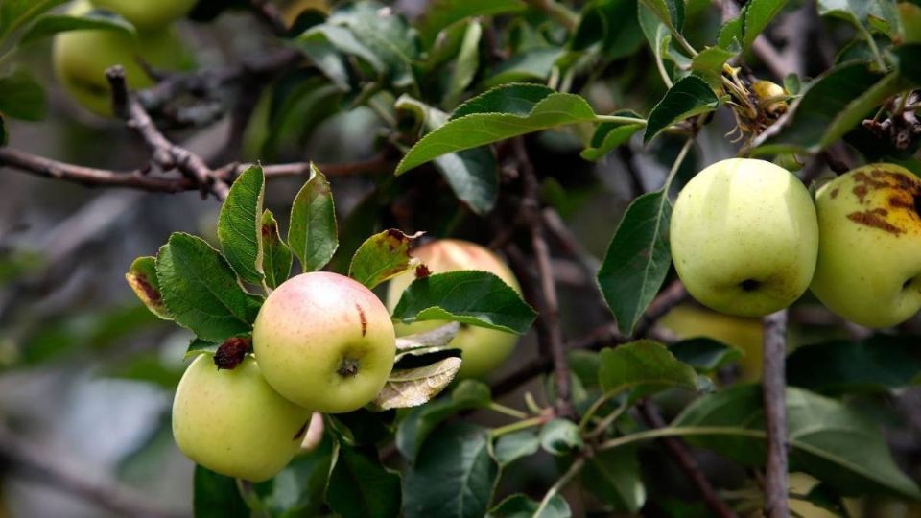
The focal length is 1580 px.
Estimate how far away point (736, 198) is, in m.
0.641
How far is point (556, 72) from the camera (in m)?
0.867
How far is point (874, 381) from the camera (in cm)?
84.9
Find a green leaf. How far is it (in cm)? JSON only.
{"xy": [498, 121], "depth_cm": 68.5}
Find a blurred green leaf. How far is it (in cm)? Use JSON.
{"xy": [465, 301], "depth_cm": 71.7}
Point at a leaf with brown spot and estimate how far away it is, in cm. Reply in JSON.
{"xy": [416, 385], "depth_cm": 68.5}
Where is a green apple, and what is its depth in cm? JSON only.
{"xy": [743, 237], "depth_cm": 63.9}
